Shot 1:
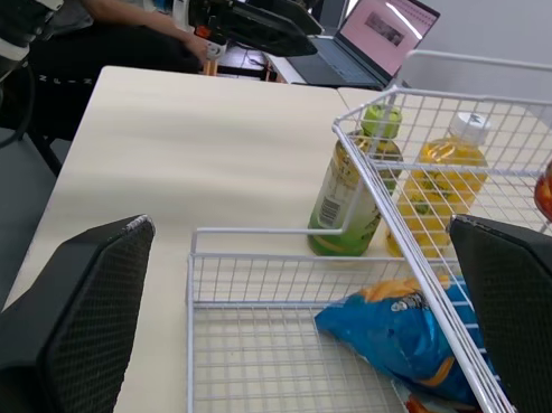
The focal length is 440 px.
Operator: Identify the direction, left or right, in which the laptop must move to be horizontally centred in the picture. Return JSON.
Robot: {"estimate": "left"}
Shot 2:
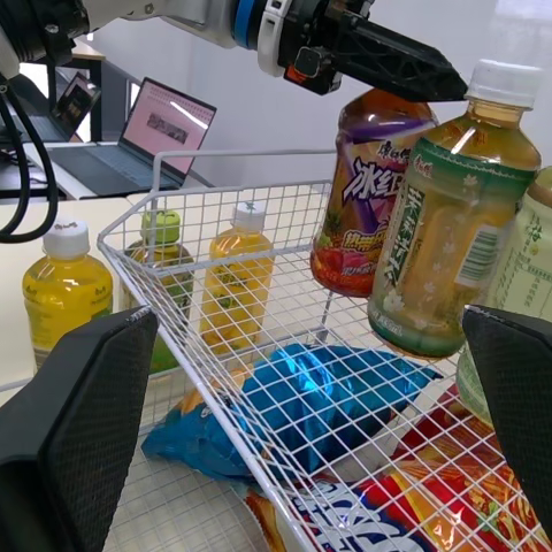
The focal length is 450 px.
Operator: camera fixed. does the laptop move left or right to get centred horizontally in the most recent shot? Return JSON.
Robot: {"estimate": "right"}
